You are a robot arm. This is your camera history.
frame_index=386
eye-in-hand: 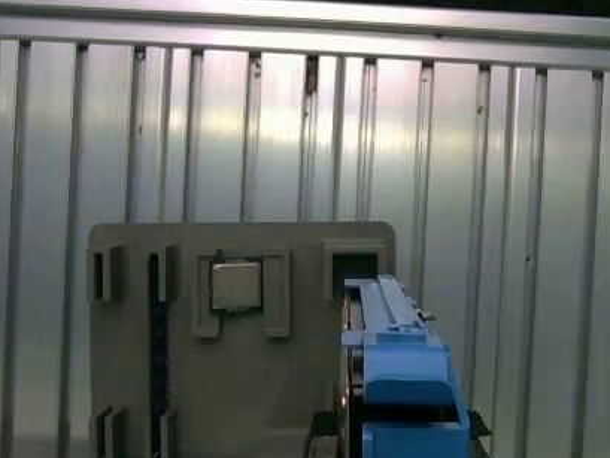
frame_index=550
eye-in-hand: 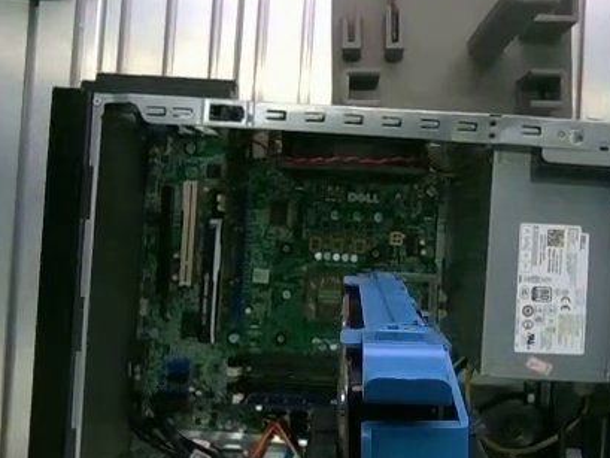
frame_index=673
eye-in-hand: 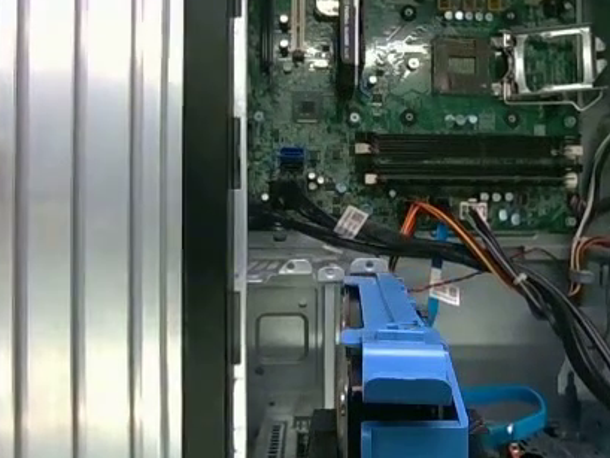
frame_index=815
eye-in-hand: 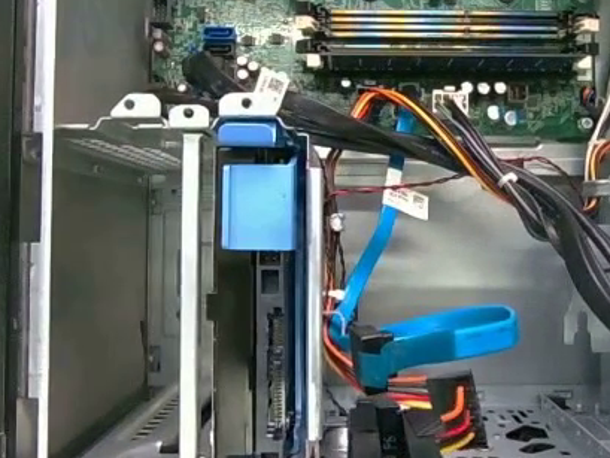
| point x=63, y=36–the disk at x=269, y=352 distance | 0.13 meters |
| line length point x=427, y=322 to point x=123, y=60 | 0.18 meters |
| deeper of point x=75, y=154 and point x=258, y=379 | point x=75, y=154 |
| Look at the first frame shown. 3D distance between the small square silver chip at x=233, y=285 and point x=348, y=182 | 0.10 meters |
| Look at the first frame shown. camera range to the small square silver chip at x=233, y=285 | 0.40 meters |
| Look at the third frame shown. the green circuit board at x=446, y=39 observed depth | 0.41 meters |
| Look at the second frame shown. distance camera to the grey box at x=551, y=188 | 0.34 meters |
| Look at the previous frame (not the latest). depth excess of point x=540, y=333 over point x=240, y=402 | 0.17 meters |
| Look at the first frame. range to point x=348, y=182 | 0.41 meters |
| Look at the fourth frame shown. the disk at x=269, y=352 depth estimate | 0.19 meters |
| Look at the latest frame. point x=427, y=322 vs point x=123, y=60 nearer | point x=427, y=322 |
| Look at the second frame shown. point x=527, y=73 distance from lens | 0.46 meters |
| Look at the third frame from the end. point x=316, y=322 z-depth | 0.50 meters |
